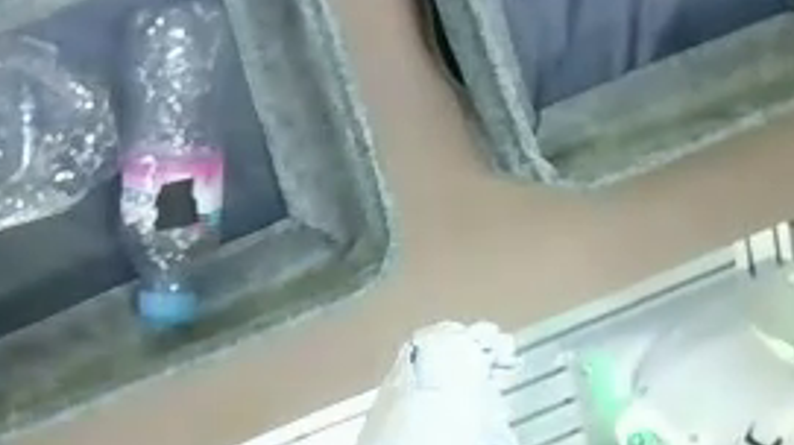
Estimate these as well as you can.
i need the depth for the blue cap 566 millimetres.
From end to end, how long is the bottle at (171, 141)? 172 millimetres.
Edge to edge, how wide is the bottle at (171, 141)? 53 millimetres.
